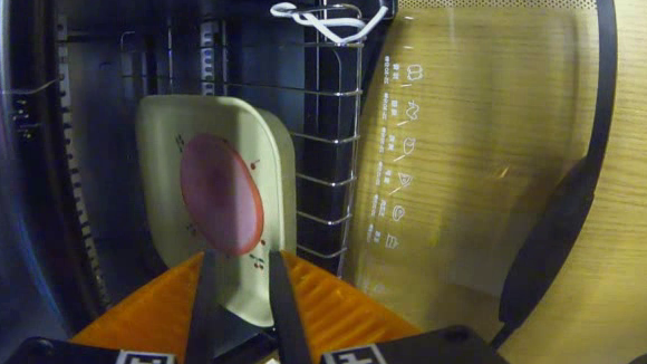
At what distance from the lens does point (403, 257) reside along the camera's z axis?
0.255 meters

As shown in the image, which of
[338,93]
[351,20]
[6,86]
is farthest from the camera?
[338,93]

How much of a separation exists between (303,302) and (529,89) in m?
0.163

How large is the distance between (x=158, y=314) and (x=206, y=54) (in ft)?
0.733

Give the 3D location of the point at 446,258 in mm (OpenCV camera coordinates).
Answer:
(85, 62, 236)

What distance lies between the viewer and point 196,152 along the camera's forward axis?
0.670 ft

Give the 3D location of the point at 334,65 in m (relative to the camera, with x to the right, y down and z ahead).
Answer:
(0.007, -0.065, 0.173)

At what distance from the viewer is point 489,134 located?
0.196m

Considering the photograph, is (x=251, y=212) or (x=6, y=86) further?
(x=251, y=212)

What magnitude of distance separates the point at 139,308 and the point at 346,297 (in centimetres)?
6.5

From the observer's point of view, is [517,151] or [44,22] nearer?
[44,22]

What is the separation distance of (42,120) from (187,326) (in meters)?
0.082

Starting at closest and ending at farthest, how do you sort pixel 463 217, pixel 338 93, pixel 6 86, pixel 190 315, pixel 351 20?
pixel 6 86 → pixel 190 315 → pixel 351 20 → pixel 338 93 → pixel 463 217

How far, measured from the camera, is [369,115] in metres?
0.235

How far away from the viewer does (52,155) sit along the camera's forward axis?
0.089 meters

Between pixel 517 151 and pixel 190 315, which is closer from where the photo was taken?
pixel 190 315

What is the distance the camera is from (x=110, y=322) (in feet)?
0.284

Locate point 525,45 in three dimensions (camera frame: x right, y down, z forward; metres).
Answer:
(0.116, -0.074, 0.164)

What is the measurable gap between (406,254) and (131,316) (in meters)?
0.197

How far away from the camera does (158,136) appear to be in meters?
0.220

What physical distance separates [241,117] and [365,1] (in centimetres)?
9.3

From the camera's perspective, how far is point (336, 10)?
0.151 meters

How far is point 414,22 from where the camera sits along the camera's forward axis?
0.641ft
